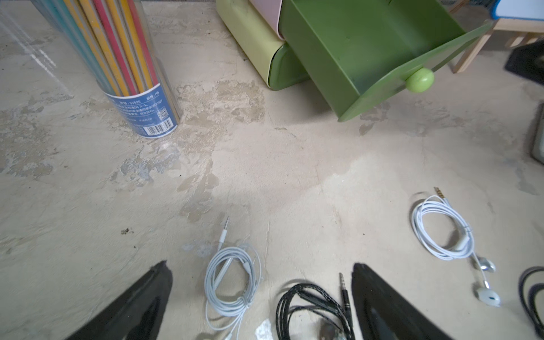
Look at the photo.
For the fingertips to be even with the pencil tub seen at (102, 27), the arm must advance 0.11 meters.
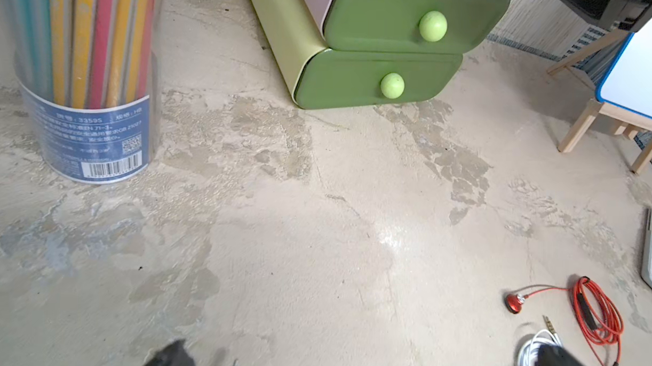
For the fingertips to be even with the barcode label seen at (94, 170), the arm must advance 0.13 meters.
